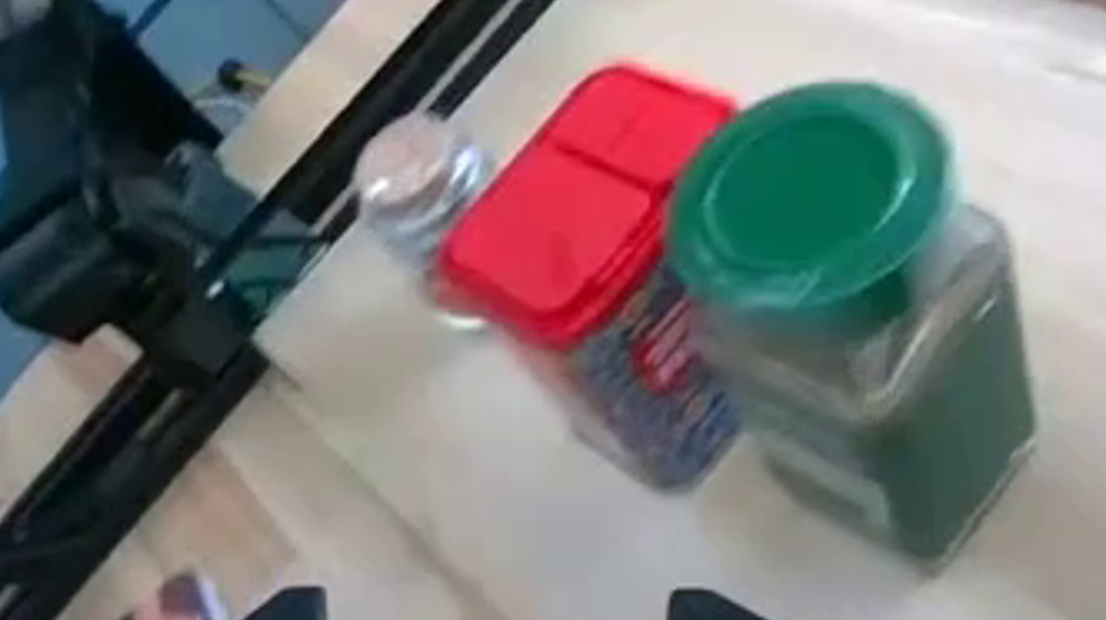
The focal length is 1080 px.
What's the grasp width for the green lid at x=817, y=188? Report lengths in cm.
It measures about 4.7 centimeters.
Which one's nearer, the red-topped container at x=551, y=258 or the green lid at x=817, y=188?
The green lid is closer.
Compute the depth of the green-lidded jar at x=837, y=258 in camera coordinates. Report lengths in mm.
Looks like 172 millimeters.
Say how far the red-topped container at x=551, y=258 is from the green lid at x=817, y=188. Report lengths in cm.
Approximately 6.9 centimeters.
